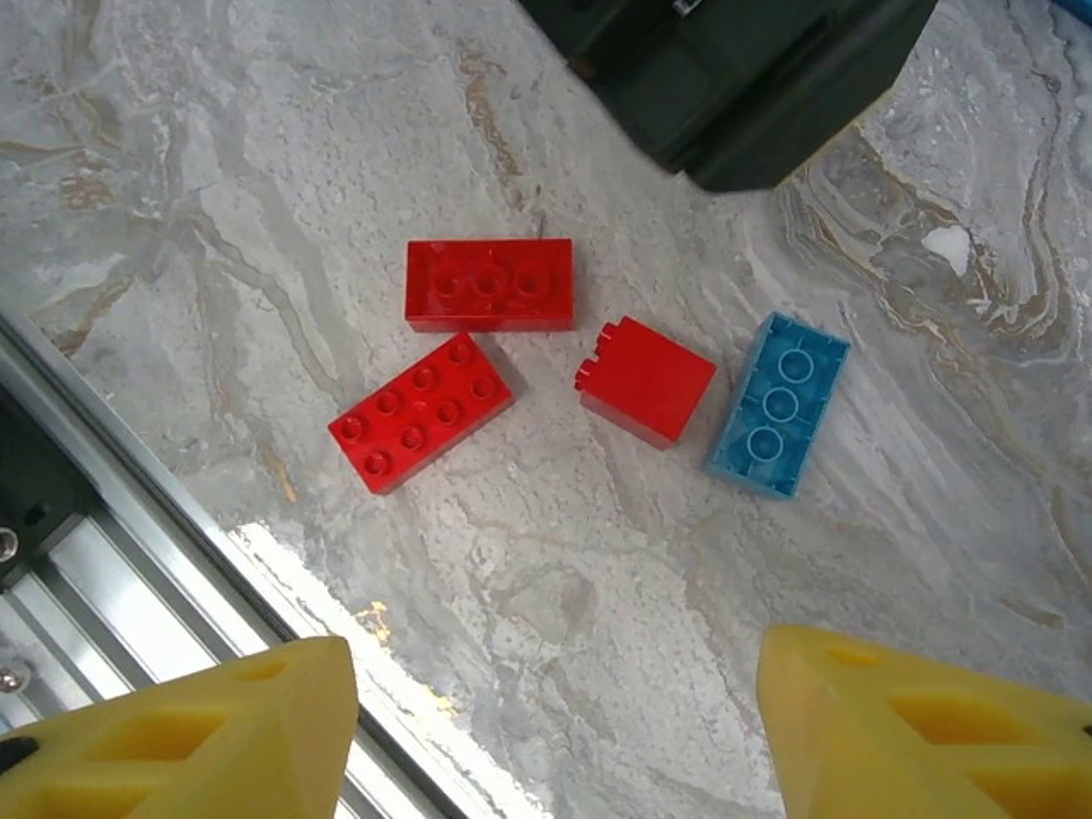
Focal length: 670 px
Query: Fingers open to 0.06 meters. Is the light blue six-stud brick near x=780, y=405 too wide for them? Yes or no?
Result: no
Query: If the long red brick near x=422, y=412 were picked up and set down at the stubby red brick near x=647, y=381, which way would it have moved across the image: left or right?
Result: right
Query: left or right: which way must the light blue six-stud brick near x=780, y=405 shift to be centred horizontally in the frame?
Result: left
